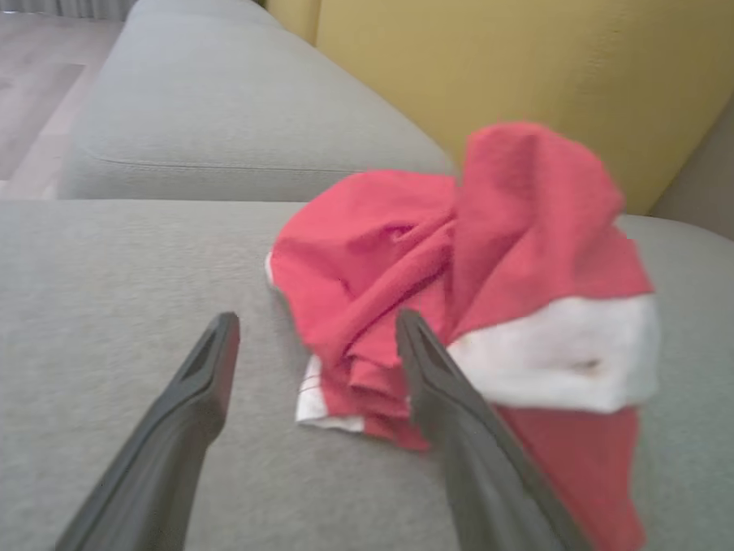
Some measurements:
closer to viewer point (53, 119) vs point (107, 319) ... point (107, 319)
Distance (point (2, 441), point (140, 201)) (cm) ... 21.1
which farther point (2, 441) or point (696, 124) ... point (696, 124)
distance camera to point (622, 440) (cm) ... 13.9
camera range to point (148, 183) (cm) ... 42.1
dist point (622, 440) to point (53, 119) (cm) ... 165.1
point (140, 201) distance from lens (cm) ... 29.3
